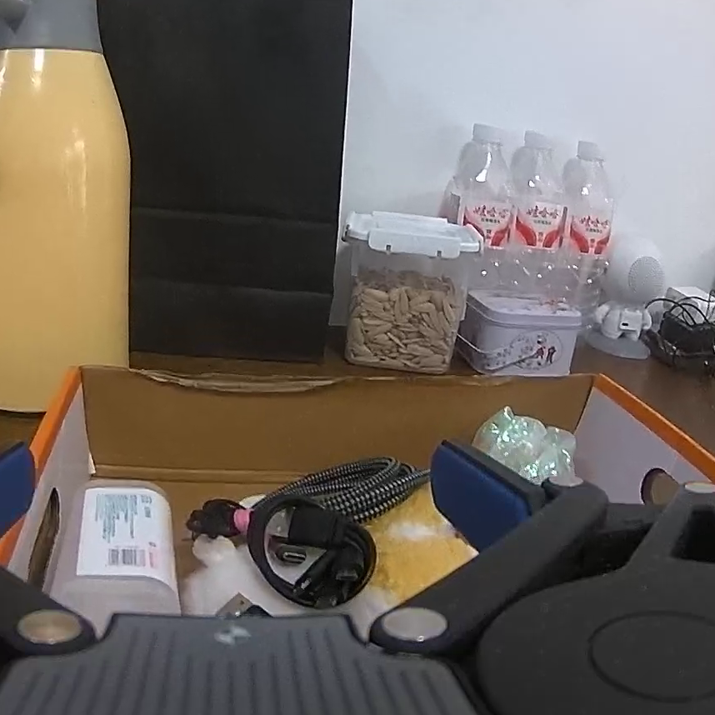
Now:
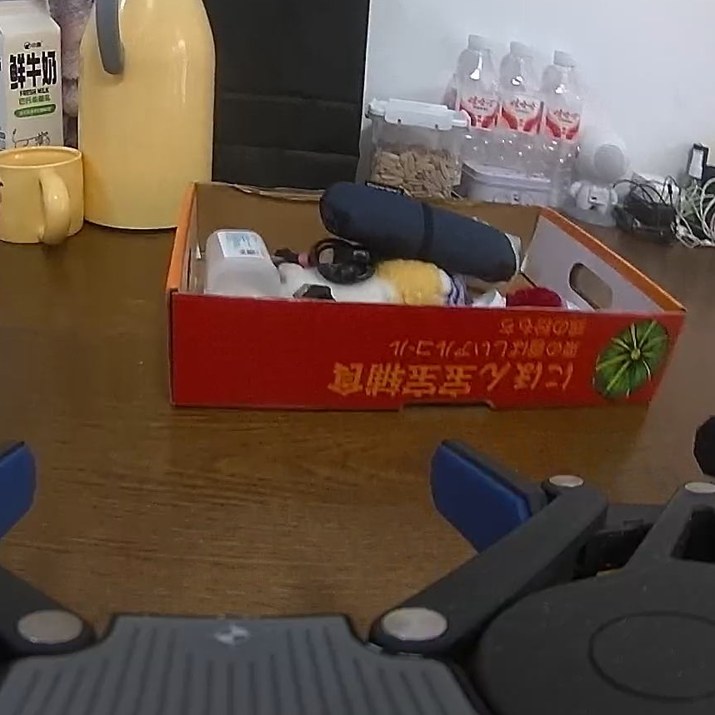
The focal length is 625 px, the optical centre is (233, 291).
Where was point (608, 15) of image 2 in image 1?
[638, 93]
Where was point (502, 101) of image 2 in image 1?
[516, 209]
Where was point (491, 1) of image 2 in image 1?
[500, 79]
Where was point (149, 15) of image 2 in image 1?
[33, 103]
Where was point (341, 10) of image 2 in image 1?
[308, 94]
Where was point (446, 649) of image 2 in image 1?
on the gripper
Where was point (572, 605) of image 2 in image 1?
on the gripper
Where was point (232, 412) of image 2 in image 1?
out of view
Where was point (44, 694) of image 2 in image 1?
on the gripper
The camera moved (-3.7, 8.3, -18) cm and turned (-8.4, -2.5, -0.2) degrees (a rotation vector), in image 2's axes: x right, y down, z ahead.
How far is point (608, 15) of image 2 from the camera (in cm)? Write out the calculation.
In image 1: (638, 93)
Lens distortion: too large to triangulate
Depth by eye: about 70.6 cm
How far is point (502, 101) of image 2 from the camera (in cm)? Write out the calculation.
In image 1: (516, 209)
Lens distortion: too large to triangulate
Depth by eye: about 73.8 cm
